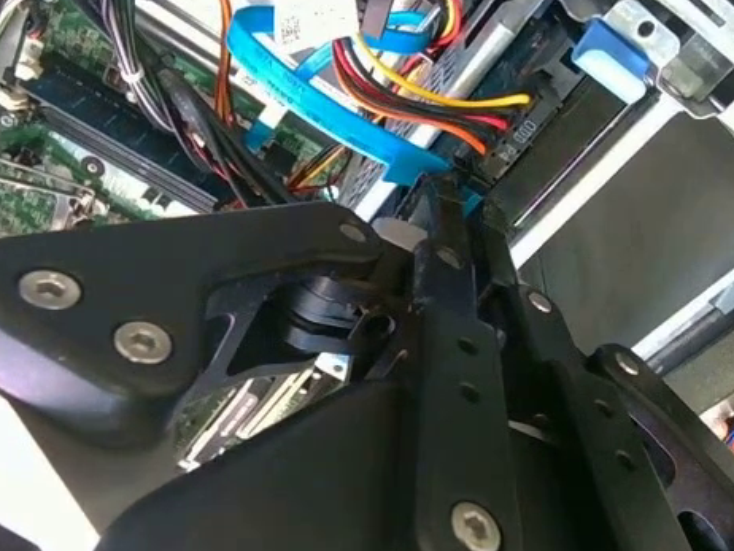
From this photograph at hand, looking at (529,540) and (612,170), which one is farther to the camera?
(612,170)

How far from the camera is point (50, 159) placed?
33.1 cm

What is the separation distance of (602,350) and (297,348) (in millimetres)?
56

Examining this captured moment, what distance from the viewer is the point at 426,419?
0.243 feet

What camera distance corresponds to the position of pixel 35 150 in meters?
0.33

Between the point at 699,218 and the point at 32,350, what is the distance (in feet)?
0.60

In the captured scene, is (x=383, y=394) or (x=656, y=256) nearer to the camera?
(x=383, y=394)

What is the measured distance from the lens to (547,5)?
0.448 ft

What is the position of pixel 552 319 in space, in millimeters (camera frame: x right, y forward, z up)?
(36, 121, -9)

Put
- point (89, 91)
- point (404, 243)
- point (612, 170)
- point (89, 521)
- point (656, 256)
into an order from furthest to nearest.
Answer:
point (89, 91) > point (656, 256) > point (612, 170) > point (404, 243) > point (89, 521)

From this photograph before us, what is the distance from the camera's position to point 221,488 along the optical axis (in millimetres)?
64

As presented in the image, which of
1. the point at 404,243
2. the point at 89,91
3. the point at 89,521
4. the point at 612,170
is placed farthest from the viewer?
the point at 89,91

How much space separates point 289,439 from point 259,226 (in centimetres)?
3.9

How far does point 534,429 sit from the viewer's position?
0.09m

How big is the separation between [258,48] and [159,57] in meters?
0.09

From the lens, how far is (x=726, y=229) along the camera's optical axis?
0.17 metres

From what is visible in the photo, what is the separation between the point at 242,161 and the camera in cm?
24.9

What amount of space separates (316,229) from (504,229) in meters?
0.06

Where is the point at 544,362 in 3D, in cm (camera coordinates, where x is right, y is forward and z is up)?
(3.0, 10.4, -1.5)

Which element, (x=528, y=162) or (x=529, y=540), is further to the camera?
(x=528, y=162)

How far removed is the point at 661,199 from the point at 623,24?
112 millimetres

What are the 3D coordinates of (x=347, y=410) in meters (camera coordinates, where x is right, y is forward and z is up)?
(-0.002, 0.079, -0.017)

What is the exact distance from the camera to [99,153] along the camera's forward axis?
298 mm
